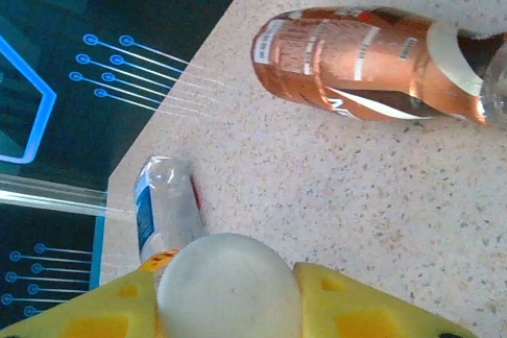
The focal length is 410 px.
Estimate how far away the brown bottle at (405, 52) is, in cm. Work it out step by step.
Real size ≈ 4.8 cm
Edge pixels: (400, 119), (408, 14)
Size in the image = √((408 - 400)² + (119 - 14)²) = 105 px
Distance = focal length · real size / size in the image = 410 · 4.8 / 105 = 18.7 cm
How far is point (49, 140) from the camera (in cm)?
66.9
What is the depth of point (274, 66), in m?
0.24
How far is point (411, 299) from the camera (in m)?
0.19
